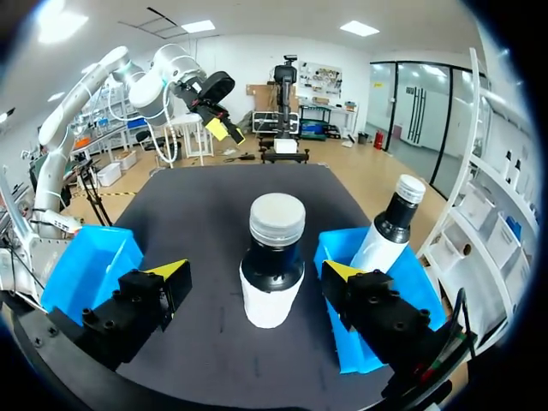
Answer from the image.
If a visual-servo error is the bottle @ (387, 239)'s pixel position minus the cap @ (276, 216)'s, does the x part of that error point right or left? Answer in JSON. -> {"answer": "right"}
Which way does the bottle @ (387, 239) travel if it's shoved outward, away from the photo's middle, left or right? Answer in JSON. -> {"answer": "right"}
